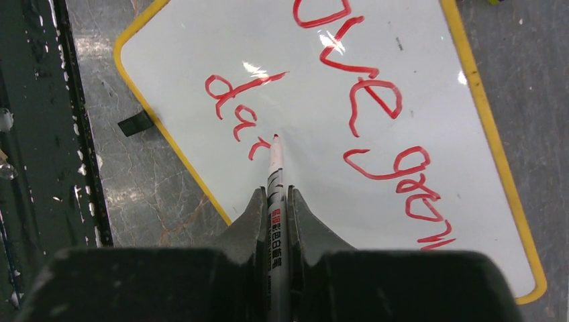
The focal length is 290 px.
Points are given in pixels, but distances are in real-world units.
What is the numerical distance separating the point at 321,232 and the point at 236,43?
0.146 m

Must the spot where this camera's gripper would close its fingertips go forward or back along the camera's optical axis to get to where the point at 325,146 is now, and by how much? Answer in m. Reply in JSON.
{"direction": "forward", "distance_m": 0.049}

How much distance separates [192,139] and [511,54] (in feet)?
1.512

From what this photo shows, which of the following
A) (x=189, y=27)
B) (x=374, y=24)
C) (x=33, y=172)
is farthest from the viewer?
(x=33, y=172)

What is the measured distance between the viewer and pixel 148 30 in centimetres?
20.0

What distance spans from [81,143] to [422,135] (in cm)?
25.6

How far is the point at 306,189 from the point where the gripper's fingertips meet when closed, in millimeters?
71

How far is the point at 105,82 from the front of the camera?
0.236m

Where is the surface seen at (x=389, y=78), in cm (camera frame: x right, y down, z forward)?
(6.2, -4.9, 16.9)

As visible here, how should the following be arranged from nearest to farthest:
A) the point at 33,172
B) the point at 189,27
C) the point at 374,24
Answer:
1. the point at 374,24
2. the point at 189,27
3. the point at 33,172

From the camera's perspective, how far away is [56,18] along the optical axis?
0.724ft

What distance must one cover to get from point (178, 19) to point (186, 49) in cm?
1.9

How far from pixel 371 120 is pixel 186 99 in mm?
134

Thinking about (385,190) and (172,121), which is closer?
(385,190)

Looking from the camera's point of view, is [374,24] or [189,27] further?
[189,27]

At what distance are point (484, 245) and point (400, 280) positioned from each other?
0.206 metres

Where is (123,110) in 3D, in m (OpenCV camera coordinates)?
(-0.135, -0.044, 0.244)

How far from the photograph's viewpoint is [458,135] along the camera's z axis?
16.9cm

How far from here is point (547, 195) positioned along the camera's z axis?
18.87 inches

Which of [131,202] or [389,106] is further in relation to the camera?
[131,202]

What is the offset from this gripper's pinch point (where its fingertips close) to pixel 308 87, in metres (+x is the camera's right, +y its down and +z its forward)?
(0.018, -0.065, 0.036)

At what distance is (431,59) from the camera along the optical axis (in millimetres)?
158

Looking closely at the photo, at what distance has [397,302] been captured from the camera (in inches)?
1.21

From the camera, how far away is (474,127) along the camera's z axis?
0.165m

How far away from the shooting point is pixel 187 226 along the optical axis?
0.272 m

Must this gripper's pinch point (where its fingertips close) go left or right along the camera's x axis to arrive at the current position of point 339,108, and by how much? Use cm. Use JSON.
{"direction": "right", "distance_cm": 3.8}

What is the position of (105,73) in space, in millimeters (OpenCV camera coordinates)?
(-146, -73, 236)
